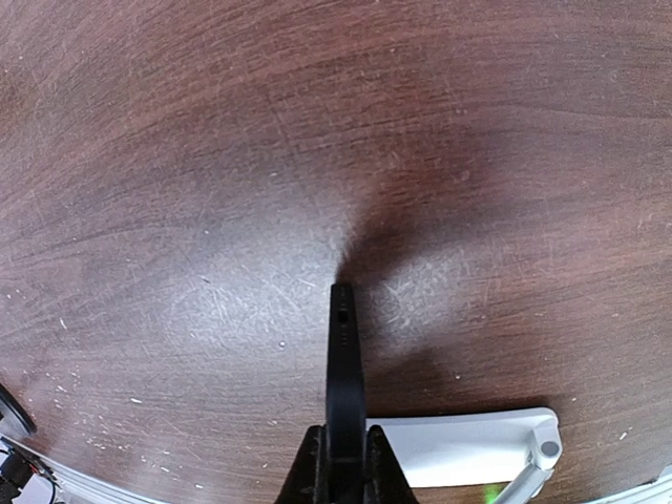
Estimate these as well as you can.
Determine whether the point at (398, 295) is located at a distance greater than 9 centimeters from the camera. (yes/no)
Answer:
yes
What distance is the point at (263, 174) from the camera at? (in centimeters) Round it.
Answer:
The camera is 11 centimeters from the point at (263, 174).
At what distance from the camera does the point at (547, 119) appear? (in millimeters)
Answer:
It's about 90 millimeters away.
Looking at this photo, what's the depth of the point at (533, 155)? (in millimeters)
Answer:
Close to 96 millimeters.
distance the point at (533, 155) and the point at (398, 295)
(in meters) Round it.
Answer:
Roughly 0.07 meters.
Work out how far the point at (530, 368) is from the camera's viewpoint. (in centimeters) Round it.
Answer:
About 13 centimeters.
